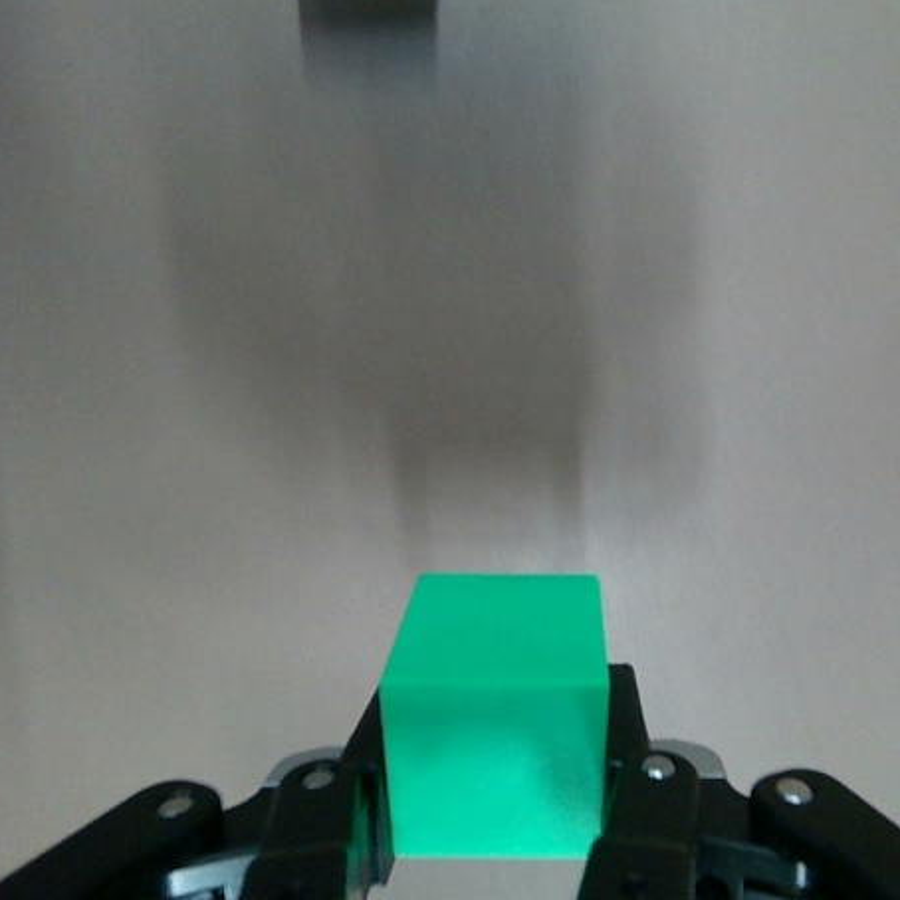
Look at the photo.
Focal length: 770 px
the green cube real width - 4 centimetres
